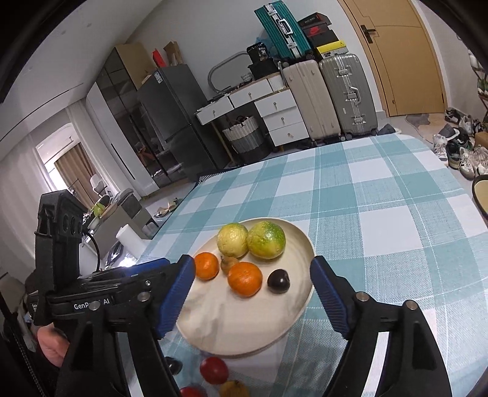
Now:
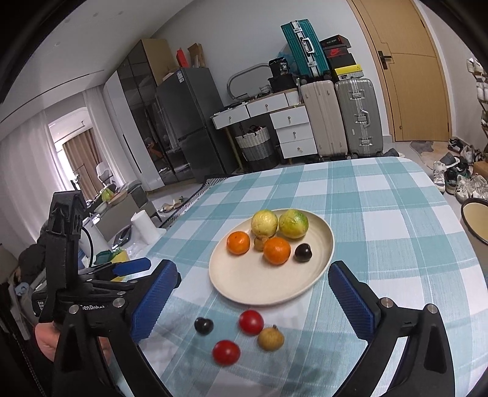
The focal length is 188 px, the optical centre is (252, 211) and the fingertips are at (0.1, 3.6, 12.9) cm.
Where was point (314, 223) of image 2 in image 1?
[294, 236]
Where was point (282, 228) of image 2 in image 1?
[251, 249]
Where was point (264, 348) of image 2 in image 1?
out of view
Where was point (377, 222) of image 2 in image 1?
[379, 228]
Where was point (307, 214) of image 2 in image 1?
[284, 225]
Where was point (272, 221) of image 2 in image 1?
[240, 239]
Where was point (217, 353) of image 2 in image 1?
out of view
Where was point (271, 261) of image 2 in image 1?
[238, 294]
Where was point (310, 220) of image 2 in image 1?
[289, 232]
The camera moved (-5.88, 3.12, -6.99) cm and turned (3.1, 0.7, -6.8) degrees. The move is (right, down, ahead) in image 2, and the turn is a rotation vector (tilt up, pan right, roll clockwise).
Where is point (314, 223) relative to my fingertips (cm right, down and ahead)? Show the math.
Same point in image 1: (294, 236)
Lens distortion: small
Without the rotation = (294, 236) rotated by (-3.1, -0.7, 6.8) degrees = (288, 251)
Parallax in y = 251 − 223 = 28 px
Pixels from centre = 251 − 211 = 40 px
Depth = (focal length × move down − pixels from centre × move ahead) / parallax = (188 × 3.12 − 40 × (-6.99)) / 28 = (586.56 − (-279.6)) / 28 = 866.16 / 28 = 30.9 cm
Right of the camera ≈ 10.6 cm
Down from the camera ≈ 2.1 cm
Offset = (right, down, depth) − fingertips = (10.6, 2.1, 30.9) − (0.1, 3.6, 12.9) = (10.5, -1.5, 18.0) cm
Is that point where the fingertips would close? no
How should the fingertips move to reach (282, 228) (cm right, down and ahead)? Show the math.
Same point in image 1: (251, 249)
Lens distortion: small
Without the rotation = (251, 249) rotated by (-3.1, -0.7, 6.8) degrees = (244, 259)
Parallax in x = 244 − 282 = -38 px
Pixels from centre = 244 − 252 = -8 px
Depth = (focal length × move right − pixels from centre × move ahead) / parallax = (188 × (-5.88) − (-8) × (-6.99)) / (-38) = (-1105.44 − 55.92) / (-38) = -1161.36 / (-38) = 30.6 cm
Right of the camera = (x − centre x) × depth / focal length = (282 − 252) × 30.6 / 188 = 4.9 cm
Down from the camera = (y − centre y) × depth / focal length = (228 − 211) × 30.6 / 188 = 2.8 cm
Offset = (right, down, depth) − fingertips = (4.9, 2.8, 30.6) − (0.1, 3.6, 12.9) = (4.8, -0.8, 17.7) cm
Is that point where the fingertips would close? no
